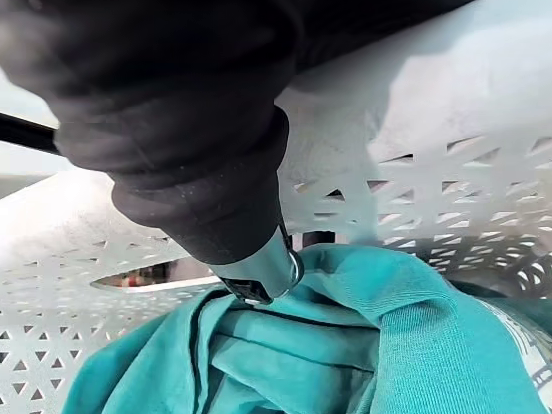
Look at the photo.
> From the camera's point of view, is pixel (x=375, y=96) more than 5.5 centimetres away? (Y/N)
Y
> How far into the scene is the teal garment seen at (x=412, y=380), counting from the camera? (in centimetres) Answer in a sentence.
The camera is separated from the teal garment seen at (x=412, y=380) by 8.4 centimetres.
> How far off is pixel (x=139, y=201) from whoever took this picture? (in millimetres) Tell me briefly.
Along the camera's viewing axis, pixel (x=139, y=201) is 66 millimetres out.
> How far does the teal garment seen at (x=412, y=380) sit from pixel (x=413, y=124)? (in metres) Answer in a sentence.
The direct distance between pixel (x=413, y=124) and the teal garment seen at (x=412, y=380) works out to 0.071 metres.
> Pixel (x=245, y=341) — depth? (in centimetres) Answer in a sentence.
In this image, the depth of pixel (x=245, y=341) is roughly 14.8 centimetres.
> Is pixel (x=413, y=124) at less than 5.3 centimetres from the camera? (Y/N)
N
